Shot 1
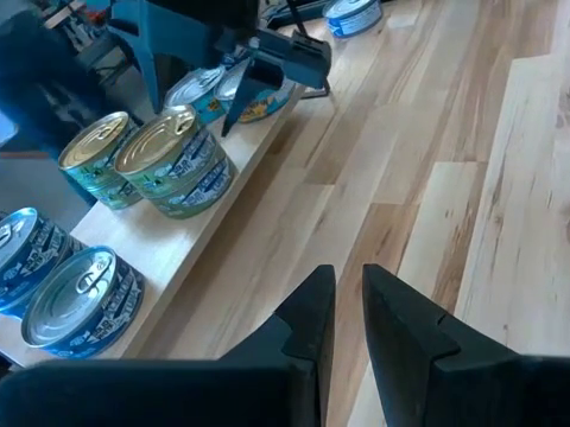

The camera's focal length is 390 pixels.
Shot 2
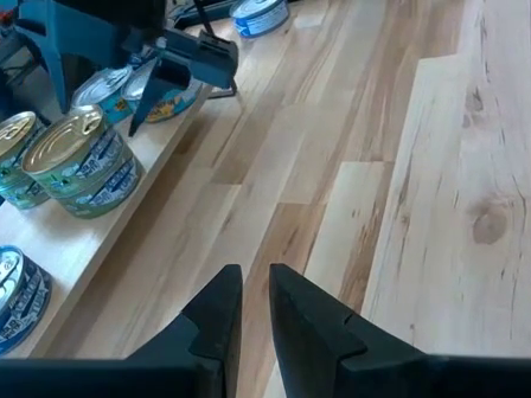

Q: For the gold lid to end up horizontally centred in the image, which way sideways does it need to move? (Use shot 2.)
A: right
